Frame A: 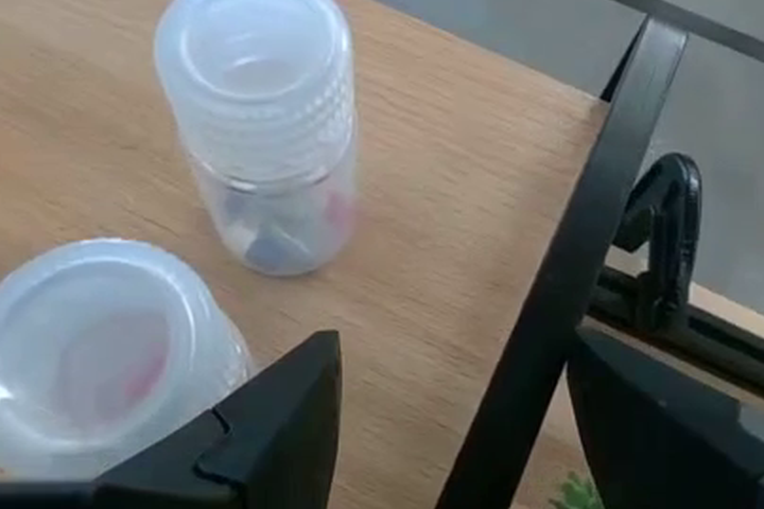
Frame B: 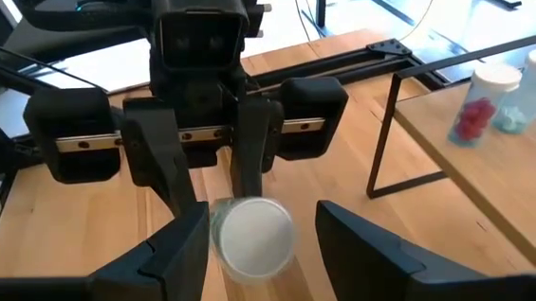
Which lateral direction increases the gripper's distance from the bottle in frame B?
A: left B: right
A
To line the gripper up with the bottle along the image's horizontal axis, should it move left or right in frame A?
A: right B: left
B
